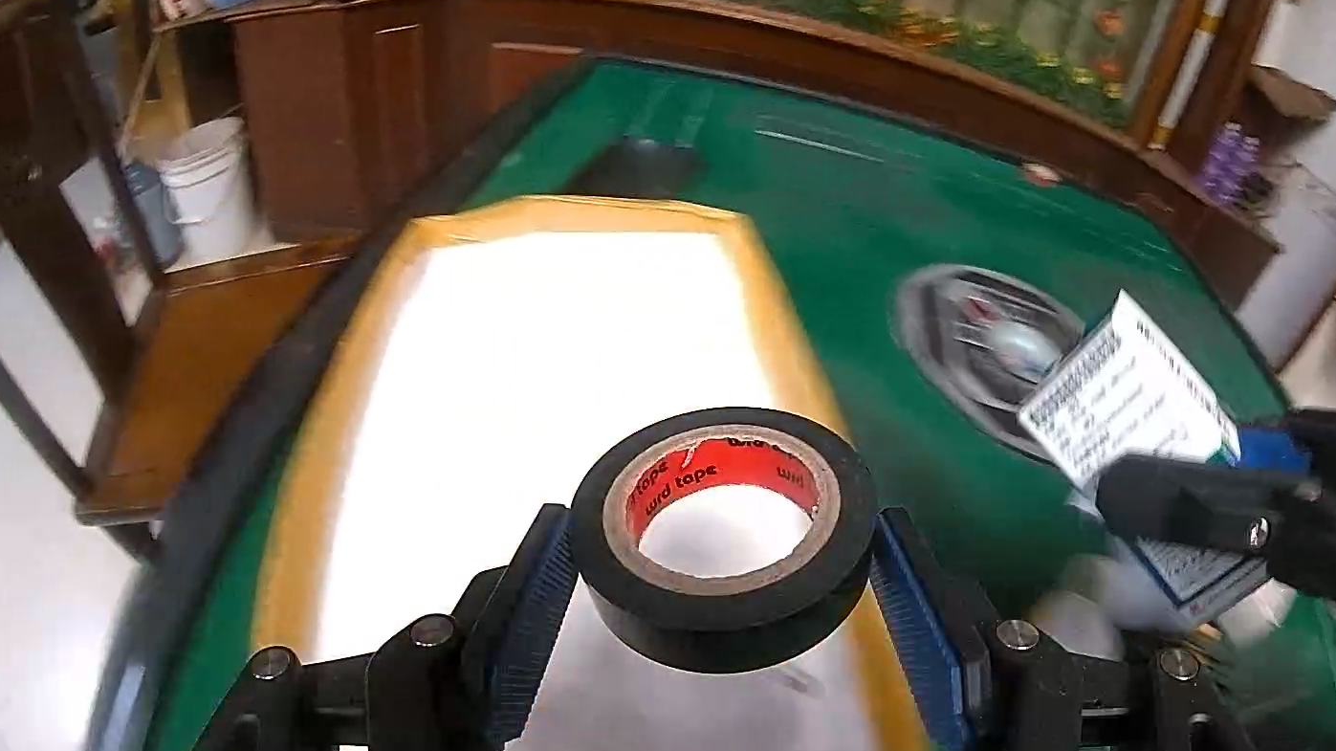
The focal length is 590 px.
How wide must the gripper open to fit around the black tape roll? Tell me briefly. 2.2 inches wide.
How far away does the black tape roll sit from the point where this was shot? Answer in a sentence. The depth is 3.5 inches.
